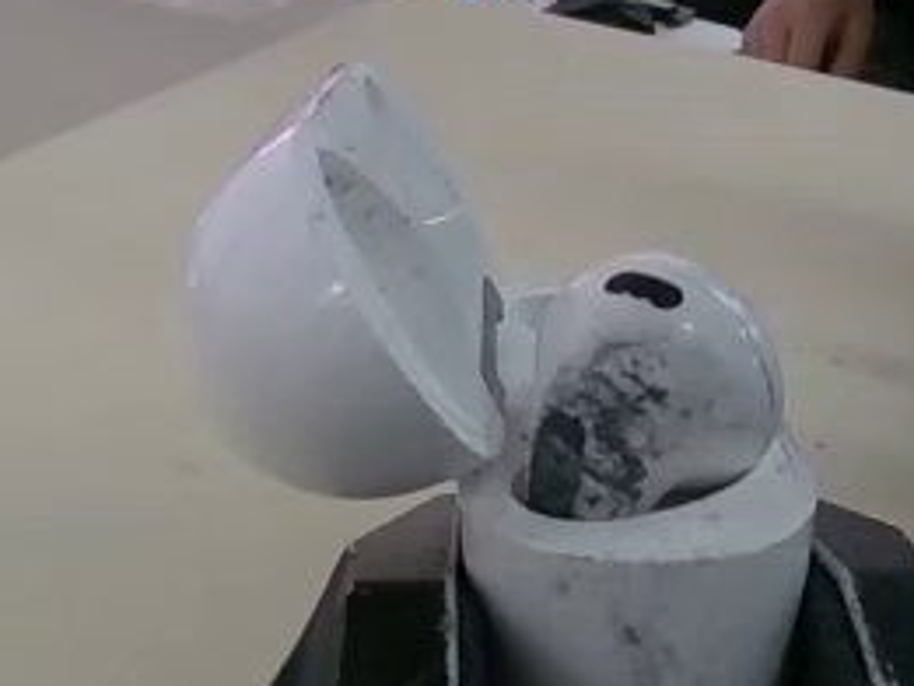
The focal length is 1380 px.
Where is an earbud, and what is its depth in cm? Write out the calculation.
Location: (660, 376)
Edge pixels: (538, 379), (779, 403)
Apparent span = √((779 - 538)² + (403 - 379)²) = 242 px
Real span ≈ 1.4 cm
Depth = focal length · real span / apparent span = 1380 · 1.4 / 242 = 8.0 cm
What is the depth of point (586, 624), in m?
0.073
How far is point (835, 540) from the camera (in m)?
0.081
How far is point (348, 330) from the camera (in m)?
0.065
